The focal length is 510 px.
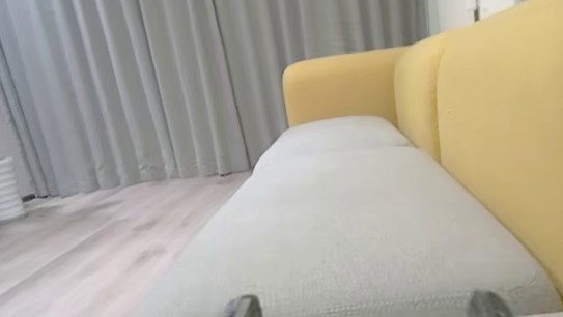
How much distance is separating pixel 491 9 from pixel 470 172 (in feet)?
3.486

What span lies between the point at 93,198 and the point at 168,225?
1183 mm

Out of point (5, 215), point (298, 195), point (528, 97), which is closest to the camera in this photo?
point (528, 97)

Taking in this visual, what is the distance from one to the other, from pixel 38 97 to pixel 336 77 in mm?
2152

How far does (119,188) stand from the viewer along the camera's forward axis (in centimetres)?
373.7

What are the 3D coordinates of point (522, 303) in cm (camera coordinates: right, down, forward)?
(28.2, 16.5, 55.3)

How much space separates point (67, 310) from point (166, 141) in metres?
2.193

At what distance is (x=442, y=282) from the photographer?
0.590 m

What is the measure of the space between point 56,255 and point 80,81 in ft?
5.776

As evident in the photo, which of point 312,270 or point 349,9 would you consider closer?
point 312,270

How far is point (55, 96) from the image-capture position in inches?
149.09

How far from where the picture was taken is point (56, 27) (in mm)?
3724

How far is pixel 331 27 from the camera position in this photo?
137.81 inches

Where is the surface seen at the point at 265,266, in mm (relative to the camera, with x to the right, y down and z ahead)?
(-21, 144, 683)

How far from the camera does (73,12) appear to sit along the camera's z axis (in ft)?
12.153

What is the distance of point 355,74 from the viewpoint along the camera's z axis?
269.0cm

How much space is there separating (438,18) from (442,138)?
1725 mm

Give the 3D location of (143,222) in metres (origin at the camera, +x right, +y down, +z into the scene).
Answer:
(-0.666, 0.319, 2.616)

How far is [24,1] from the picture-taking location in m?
3.724

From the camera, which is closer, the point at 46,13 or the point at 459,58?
the point at 459,58

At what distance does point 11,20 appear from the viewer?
3.744 meters

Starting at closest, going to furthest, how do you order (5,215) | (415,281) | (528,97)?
(415,281) → (528,97) → (5,215)

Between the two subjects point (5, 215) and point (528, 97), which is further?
point (5, 215)
